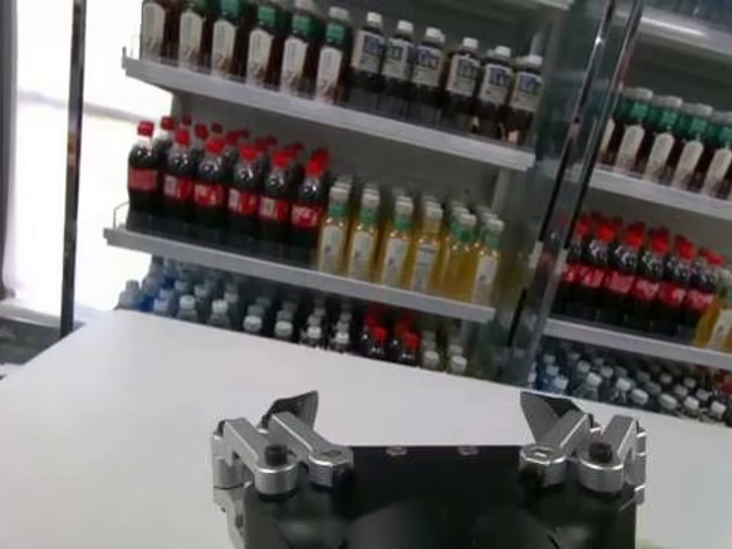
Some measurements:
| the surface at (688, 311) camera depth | 1.157 m |
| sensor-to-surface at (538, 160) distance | 1.051 m |
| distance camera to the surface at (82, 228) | 1.724 m |
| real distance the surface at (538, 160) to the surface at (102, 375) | 0.918 m |
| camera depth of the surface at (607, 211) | 1.391 m |
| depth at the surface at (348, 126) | 1.042 m |
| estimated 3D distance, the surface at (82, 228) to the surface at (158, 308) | 0.789 m |
